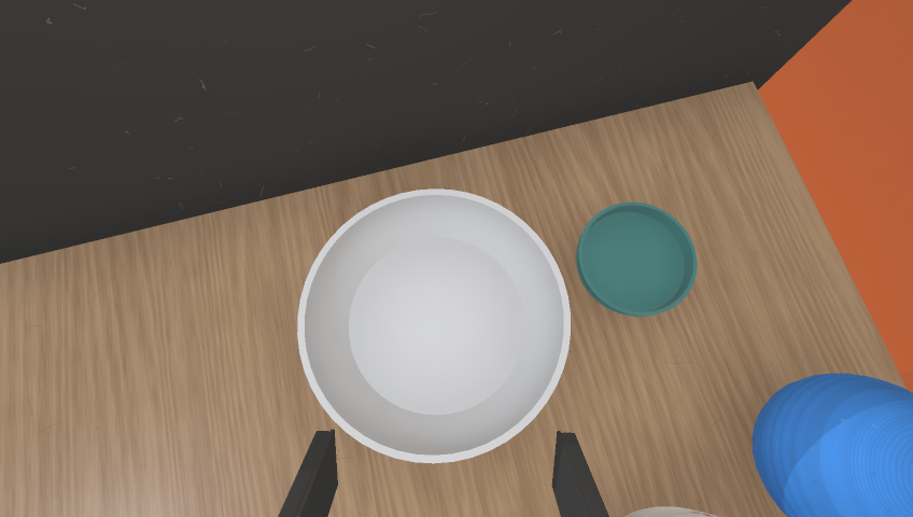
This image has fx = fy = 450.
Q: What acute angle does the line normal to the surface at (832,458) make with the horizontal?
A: approximately 40°
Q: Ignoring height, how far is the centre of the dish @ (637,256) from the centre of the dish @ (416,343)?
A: approximately 0.10 metres
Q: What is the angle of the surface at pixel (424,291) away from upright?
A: approximately 90°
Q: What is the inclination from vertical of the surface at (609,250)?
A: approximately 90°
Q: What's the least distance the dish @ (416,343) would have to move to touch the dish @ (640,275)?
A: approximately 0.02 metres
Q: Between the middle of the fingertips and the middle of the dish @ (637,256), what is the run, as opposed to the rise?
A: approximately 0.12 metres
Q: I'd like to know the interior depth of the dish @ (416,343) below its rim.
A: approximately 0.02 metres
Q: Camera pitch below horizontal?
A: approximately 75°
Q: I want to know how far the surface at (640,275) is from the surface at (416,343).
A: approximately 0.12 metres
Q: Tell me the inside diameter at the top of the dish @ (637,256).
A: approximately 0.05 metres
